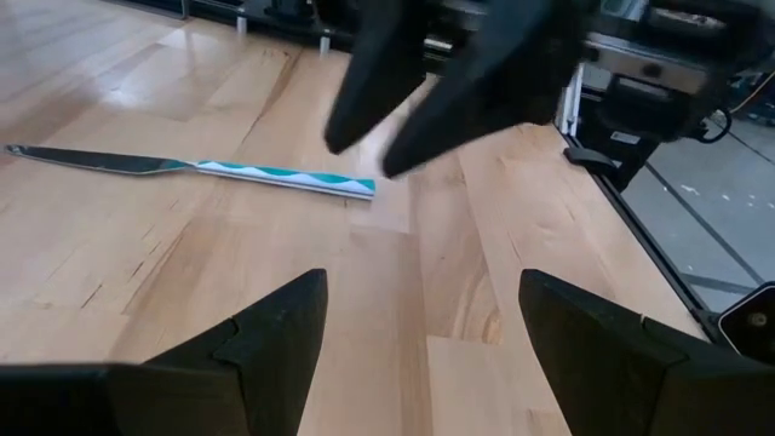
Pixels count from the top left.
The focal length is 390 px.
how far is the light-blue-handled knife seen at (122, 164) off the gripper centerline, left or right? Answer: left by 18.4 cm
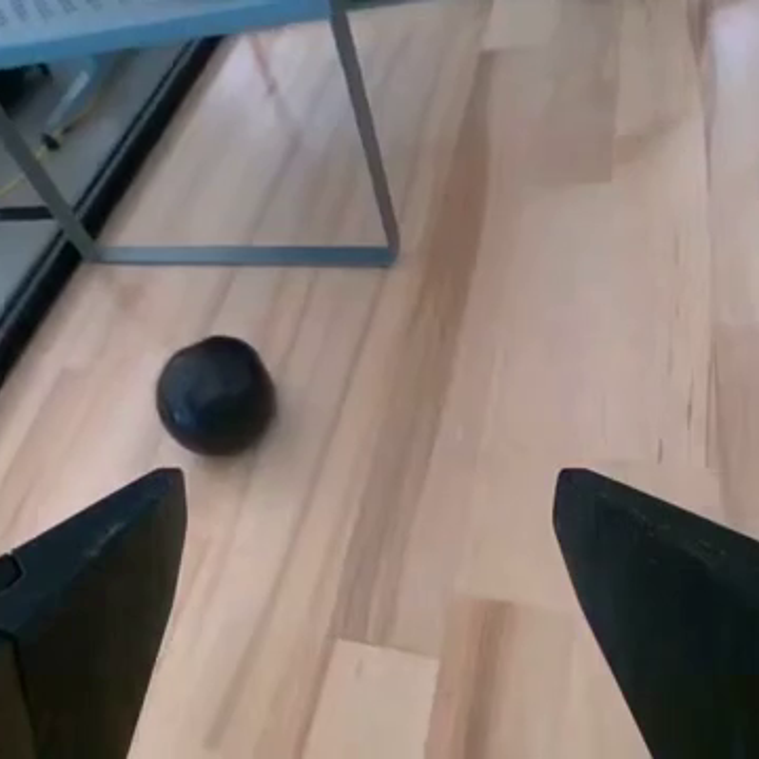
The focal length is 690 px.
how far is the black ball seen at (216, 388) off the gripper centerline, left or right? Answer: left by 5.5 cm
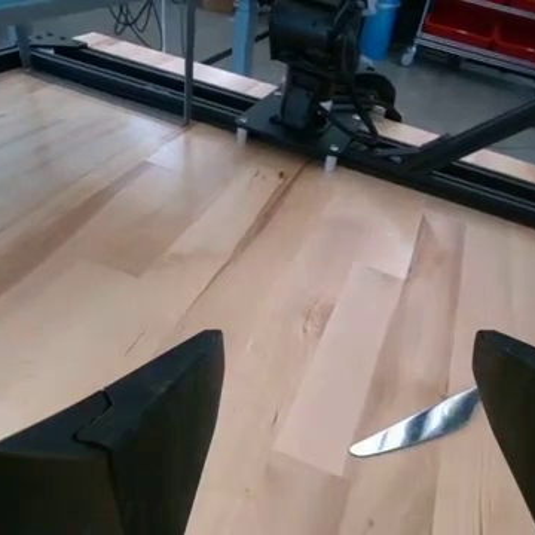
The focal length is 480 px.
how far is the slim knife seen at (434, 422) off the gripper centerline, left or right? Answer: right by 6.8 cm
